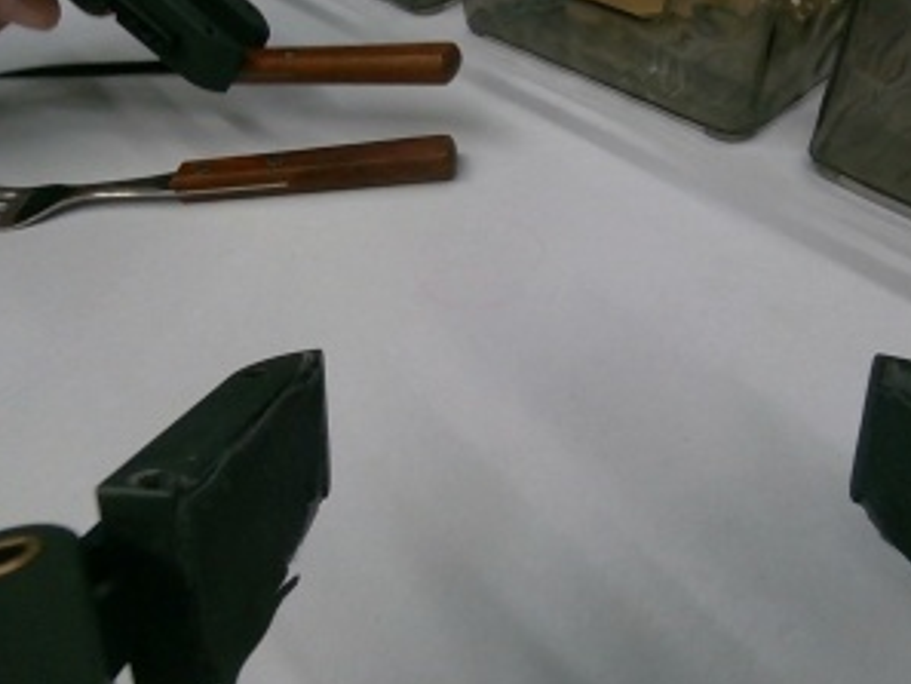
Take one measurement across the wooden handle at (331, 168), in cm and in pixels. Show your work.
True span ≈ 9.8 cm
Endpoints: (170, 184), (454, 156)
Span in the image = √((454 - 170)² + (184 - 156)²) = 285 px
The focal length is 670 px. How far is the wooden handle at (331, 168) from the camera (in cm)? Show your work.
Distance from the camera = focal length · true span / span in the image = 670 · 9.8 / 285 = 23.0 cm
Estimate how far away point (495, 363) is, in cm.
17.3
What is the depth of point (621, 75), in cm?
24.6
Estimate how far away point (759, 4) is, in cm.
19.4
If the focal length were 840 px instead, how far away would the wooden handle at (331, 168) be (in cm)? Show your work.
Distance from the camera = focal length · true span / span in the image = 840 · 9.8 / 285 = 28.9 cm
